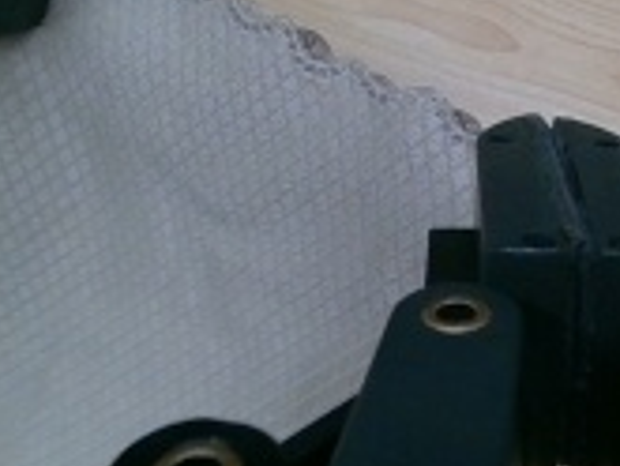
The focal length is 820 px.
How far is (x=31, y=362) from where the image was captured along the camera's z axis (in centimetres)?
18.0

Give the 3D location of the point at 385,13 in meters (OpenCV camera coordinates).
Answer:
(0.022, -0.065, 0.237)

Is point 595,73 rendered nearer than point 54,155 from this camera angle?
No

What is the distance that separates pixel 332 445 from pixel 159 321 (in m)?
0.10

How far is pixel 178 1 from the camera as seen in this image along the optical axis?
0.14 meters

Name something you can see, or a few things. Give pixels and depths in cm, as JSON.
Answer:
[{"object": "cloth", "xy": [155, 276], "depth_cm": 16.3}]

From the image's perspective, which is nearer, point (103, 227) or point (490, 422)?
point (490, 422)

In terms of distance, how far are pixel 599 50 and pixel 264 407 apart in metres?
0.13

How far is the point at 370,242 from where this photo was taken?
130mm

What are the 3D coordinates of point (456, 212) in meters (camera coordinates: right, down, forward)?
(0.021, -0.003, 0.113)

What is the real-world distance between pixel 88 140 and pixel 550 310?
0.10 m

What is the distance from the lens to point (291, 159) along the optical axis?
0.14 meters

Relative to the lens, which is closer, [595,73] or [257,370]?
[257,370]

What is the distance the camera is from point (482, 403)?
61 mm

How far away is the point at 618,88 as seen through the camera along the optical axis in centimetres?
20.5

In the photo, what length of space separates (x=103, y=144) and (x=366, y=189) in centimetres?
5.1

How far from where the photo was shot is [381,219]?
127 mm

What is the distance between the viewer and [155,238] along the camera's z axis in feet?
0.52
